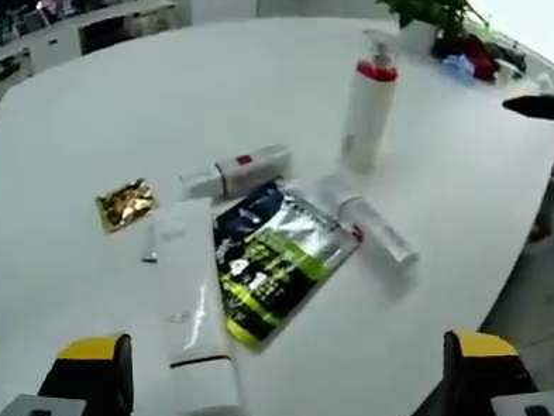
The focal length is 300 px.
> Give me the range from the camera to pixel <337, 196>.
roughly 11.0in
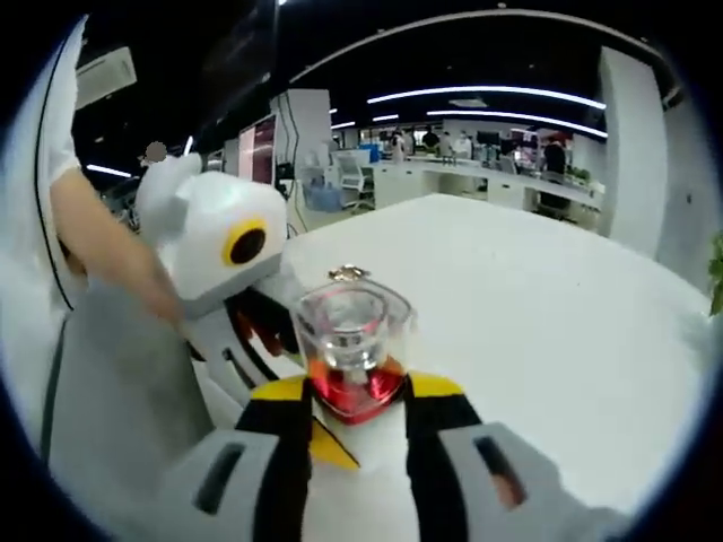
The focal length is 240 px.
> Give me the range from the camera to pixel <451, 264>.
roughly 18.1in
